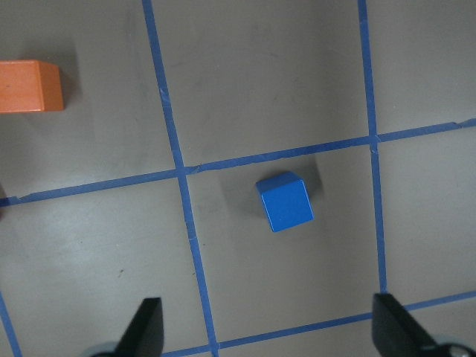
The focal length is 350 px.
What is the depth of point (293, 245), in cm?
44.1
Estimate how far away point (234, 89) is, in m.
0.40
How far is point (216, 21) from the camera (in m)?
0.38
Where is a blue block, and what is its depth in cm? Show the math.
Location: (286, 204)
Endpoints: (277, 176), (293, 225)
Apparent size = √((293 - 277)² + (225 - 176)²) = 52 px
Actual size ≈ 6.1 cm
Depth = focal length × actual size / apparent size = 350 × 6.1 / 52 = 41.1 cm
